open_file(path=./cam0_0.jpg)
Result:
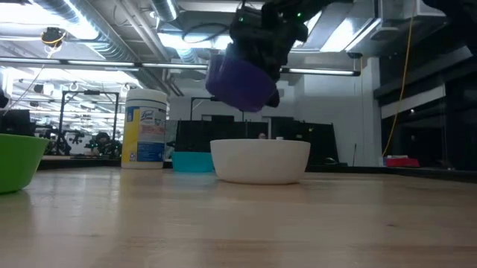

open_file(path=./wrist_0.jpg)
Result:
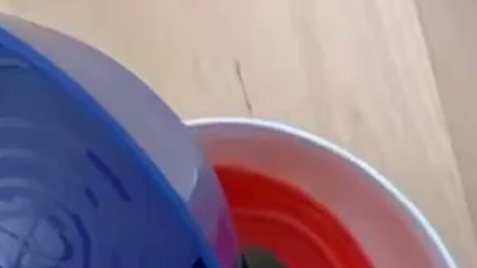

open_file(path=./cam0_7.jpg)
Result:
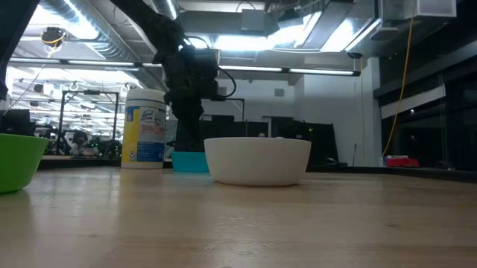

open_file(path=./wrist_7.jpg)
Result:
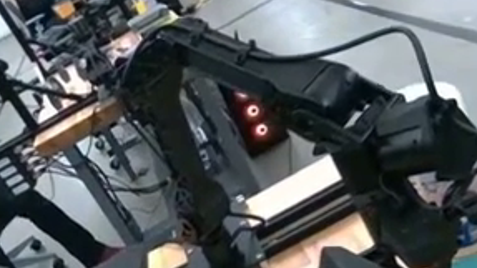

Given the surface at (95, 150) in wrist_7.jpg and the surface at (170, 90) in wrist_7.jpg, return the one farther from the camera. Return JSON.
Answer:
{"answer": "surface at (95, 150) in wrist_7.jpg"}
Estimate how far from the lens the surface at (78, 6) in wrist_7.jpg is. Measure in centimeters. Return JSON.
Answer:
{"answer_cm": 333.0}
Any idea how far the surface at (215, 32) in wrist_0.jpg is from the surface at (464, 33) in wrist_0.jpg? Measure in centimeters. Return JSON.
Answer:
{"answer_cm": 9.9}
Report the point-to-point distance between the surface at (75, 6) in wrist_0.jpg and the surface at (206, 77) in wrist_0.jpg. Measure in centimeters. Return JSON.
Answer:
{"answer_cm": 7.9}
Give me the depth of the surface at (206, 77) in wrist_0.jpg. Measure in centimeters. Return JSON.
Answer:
{"answer_cm": 24.0}
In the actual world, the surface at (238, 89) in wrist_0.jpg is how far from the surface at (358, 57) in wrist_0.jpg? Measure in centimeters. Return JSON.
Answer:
{"answer_cm": 5.0}
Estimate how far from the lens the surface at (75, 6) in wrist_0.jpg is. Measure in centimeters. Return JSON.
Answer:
{"answer_cm": 26.3}
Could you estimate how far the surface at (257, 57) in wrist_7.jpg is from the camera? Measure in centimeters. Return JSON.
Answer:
{"answer_cm": 59.4}
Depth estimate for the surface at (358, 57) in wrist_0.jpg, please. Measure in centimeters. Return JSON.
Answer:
{"answer_cm": 22.4}
